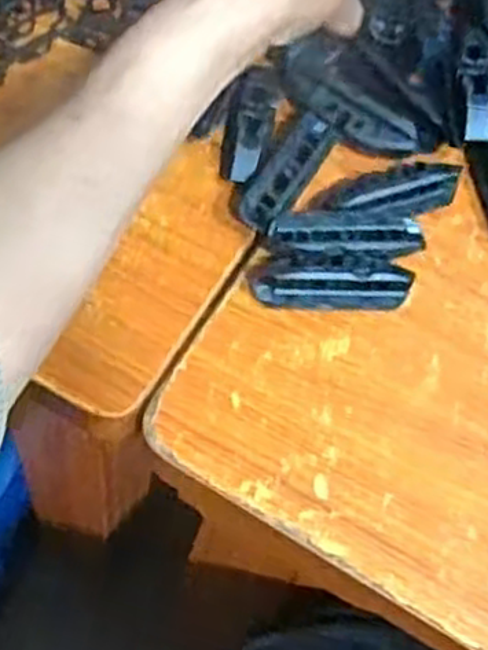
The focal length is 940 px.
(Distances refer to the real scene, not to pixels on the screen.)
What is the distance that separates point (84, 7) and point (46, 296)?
0.829 ft

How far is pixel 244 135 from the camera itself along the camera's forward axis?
47.0 centimetres

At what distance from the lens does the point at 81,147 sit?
0.342m

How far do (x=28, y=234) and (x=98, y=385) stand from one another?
0.358 feet

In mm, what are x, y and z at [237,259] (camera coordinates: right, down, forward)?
(-4, -31, 458)

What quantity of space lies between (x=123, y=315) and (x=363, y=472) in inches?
5.06

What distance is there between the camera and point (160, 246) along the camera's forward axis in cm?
45.5

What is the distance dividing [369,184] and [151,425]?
0.160 meters

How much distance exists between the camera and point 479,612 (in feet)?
1.299

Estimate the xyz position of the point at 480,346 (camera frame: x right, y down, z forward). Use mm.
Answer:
(107, 11, 453)

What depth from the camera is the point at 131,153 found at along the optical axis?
1.172 ft

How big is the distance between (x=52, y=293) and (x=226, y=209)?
0.519 feet

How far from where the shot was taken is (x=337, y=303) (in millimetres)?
446

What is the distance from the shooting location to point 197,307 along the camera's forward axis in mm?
441

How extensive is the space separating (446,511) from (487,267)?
12.6cm

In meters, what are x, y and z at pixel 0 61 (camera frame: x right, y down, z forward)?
(-0.130, -0.140, 0.497)

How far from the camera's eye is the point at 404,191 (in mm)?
465

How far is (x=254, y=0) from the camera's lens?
396 mm
